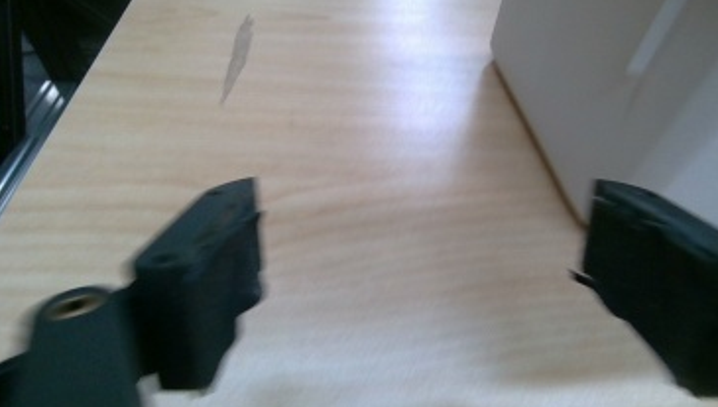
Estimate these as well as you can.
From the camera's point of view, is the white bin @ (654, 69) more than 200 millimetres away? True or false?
False.
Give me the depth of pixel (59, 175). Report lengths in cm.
17.9 centimetres.
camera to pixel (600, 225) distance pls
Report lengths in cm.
8.7 centimetres.
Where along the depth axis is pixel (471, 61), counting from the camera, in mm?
267 millimetres.
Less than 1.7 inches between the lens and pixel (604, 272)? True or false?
False.
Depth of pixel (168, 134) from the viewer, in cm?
20.0 centimetres.
